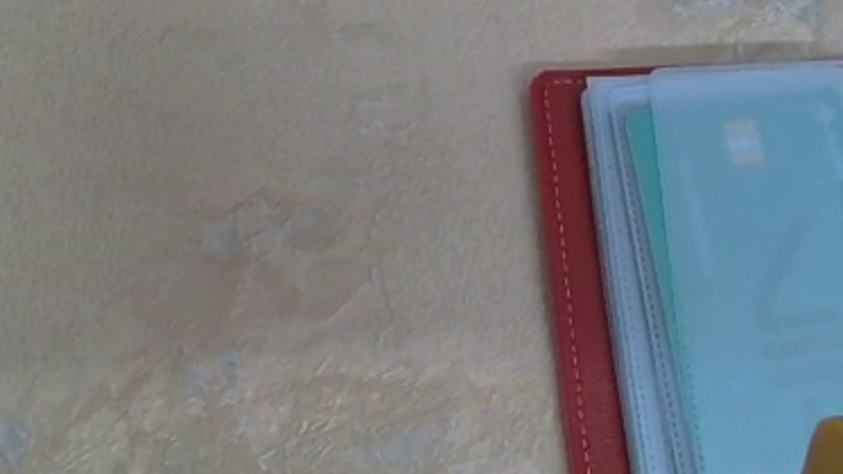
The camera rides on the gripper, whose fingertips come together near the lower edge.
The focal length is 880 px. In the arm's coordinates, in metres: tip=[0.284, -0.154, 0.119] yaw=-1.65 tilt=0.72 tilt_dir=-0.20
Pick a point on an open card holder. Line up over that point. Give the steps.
Open card holder: at (570, 290)
Spot straight below the gripper: (301, 421)
Error right in the image ≈ 0.061 m
Error up in the image ≈ 0.029 m
Image right, in the arm's axes = (cos(yaw), sin(yaw)) = (cos(-1.65), sin(-1.65)) = (-0.079, -0.997)
Image up, in the arm's axes = (-sin(yaw), cos(yaw)) = (0.997, -0.079)
Move = error right × image right + error up × image up = 0.061 × (-0.079, -0.997) + 0.029 × (0.997, -0.079) = (0.024, -0.063) m
Target = tip + move = (0.284, -0.154) + (0.024, -0.063) = (0.308, -0.217) m
Distance to move = √(0.024² + (-0.063)²) = 0.067 m
Lined up before moving (within 0.02 m)? 0.067 ≥ 0.02, so no
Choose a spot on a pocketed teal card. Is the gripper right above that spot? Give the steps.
Pocketed teal card: at (762, 312)
Spot straight below the gripper: (301, 421)
Error right in the image ≈ 0.102 m
Error up in the image ≈ 0.023 m
Image right, in the arm's axes = (cos(yaw), sin(yaw)) = (cos(-1.65), sin(-1.65)) = (-0.079, -0.997)
Image up, in the arm's axes = (-sin(yaw), cos(yaw)) = (0.997, -0.079)
Move = error right × image right + error up × image up = 0.102 × (-0.079, -0.997) + 0.023 × (0.997, -0.079) = (0.015, -0.104) m
Target = tip + move = (0.284, -0.154) + (0.015, -0.104) = (0.299, -0.258) m
Distance to move = √(0.015² + (-0.104)²) = 0.105 m
Lined up (within 0.02 m)? 0.105 ≥ 0.02, so no
